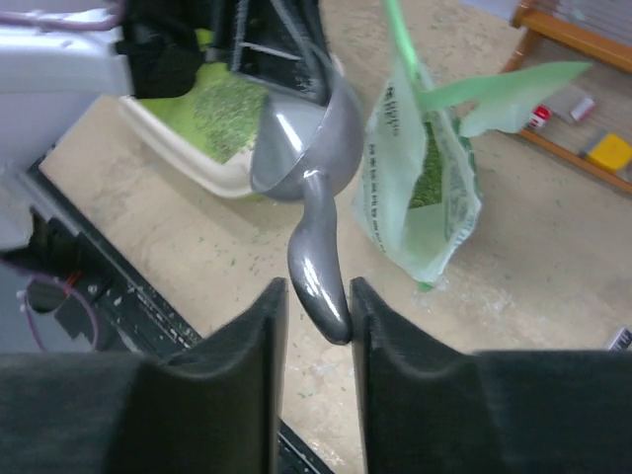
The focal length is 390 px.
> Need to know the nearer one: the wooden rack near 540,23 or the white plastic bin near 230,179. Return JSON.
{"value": "wooden rack"}
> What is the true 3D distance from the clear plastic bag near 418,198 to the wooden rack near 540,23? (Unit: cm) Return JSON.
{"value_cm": 23.8}
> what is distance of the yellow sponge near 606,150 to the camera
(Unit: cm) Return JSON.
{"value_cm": 51.1}
